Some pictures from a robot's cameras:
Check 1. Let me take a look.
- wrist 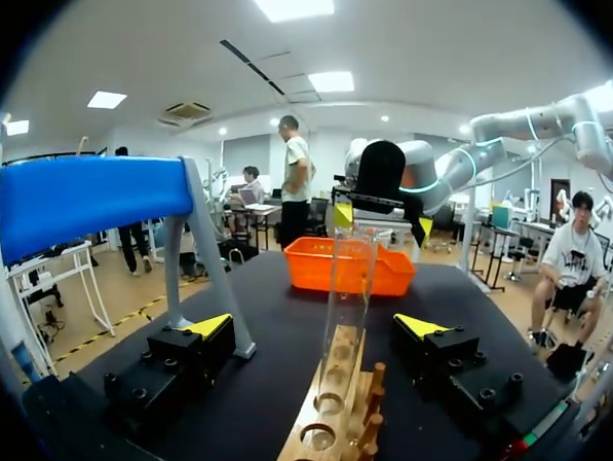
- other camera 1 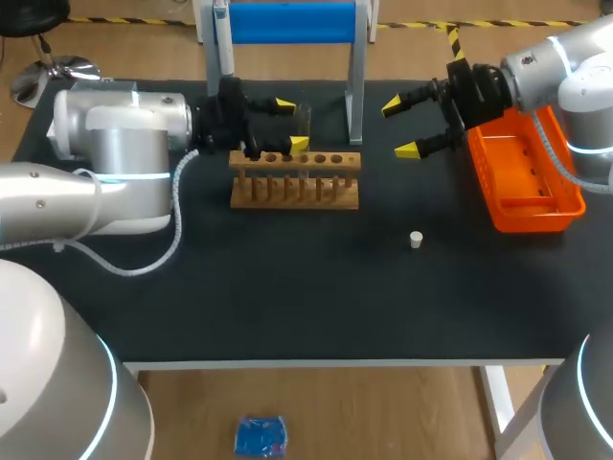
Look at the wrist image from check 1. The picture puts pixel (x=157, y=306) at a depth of 160 cm.
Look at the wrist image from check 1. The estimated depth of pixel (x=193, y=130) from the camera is 408 cm.
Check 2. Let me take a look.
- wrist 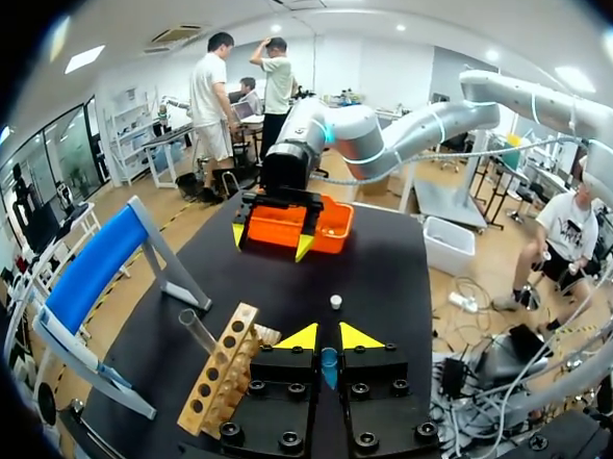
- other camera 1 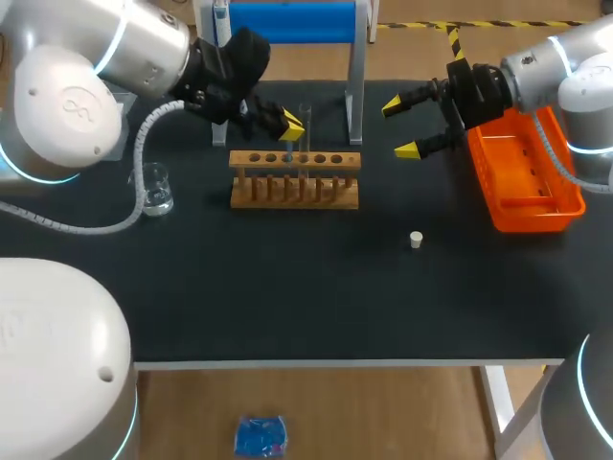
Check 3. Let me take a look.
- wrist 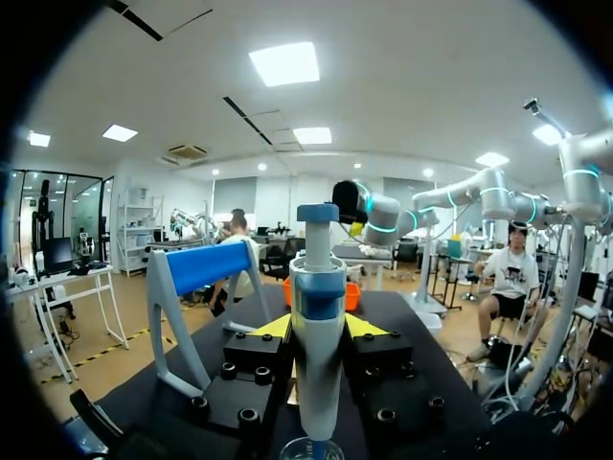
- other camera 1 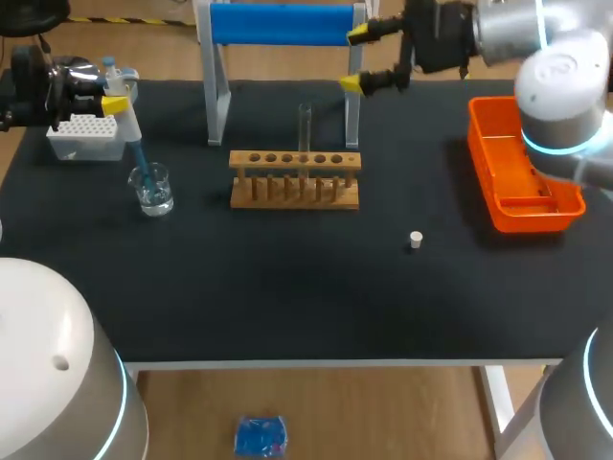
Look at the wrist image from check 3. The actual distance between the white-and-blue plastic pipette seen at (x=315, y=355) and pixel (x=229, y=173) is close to 599 cm.
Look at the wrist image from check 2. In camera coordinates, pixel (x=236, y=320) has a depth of 33 cm.
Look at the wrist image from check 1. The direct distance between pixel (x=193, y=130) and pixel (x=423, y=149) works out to 508 cm.
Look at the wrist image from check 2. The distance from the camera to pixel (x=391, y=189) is 248 cm.
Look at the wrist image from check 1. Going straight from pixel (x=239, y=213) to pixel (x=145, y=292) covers 141 cm.
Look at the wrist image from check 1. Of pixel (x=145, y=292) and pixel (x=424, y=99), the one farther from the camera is pixel (x=424, y=99).
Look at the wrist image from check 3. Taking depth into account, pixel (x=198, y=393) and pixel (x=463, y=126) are 361 cm apart.
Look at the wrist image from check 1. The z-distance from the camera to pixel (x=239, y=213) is 237 cm.
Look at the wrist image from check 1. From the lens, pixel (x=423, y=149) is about 40 cm away.
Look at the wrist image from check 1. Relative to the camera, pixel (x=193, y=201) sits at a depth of 23 cm.
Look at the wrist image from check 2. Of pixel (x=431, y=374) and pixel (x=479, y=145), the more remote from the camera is pixel (x=479, y=145).
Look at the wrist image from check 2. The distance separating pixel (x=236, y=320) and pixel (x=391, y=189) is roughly 250 cm.
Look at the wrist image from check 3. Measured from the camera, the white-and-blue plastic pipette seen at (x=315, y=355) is 8 cm away.
